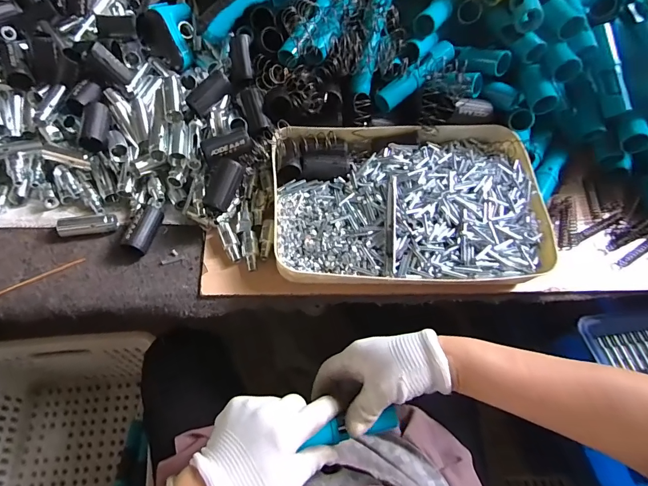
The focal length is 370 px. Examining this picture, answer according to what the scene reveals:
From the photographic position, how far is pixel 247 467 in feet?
1.01

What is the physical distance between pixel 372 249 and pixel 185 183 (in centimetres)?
25.9

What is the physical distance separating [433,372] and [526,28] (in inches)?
17.12

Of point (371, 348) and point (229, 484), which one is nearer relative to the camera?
point (229, 484)

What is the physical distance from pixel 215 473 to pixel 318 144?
38.9 cm

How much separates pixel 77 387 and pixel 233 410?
774mm

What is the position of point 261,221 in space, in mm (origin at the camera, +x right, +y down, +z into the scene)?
(-83, -28, 477)

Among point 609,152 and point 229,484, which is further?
point 609,152

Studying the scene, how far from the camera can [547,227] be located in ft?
1.57

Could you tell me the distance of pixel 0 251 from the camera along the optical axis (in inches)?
17.10

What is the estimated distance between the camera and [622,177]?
1.858 ft

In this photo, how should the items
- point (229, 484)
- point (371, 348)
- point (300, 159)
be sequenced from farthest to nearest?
point (300, 159)
point (371, 348)
point (229, 484)

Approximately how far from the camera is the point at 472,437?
57.0 centimetres

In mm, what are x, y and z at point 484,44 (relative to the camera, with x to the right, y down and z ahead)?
(225, -284, 566)

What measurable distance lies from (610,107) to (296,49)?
16.40 inches

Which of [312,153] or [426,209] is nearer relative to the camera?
[426,209]

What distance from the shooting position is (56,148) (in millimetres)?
477

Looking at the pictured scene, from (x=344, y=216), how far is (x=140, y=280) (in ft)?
0.86

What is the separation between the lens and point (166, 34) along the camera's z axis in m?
0.56

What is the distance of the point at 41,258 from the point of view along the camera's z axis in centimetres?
43.8

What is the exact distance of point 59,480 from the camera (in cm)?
78.1

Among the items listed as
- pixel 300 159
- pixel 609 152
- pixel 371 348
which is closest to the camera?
pixel 371 348

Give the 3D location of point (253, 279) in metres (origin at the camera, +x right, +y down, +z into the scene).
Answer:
(-0.088, 0.045, 0.451)
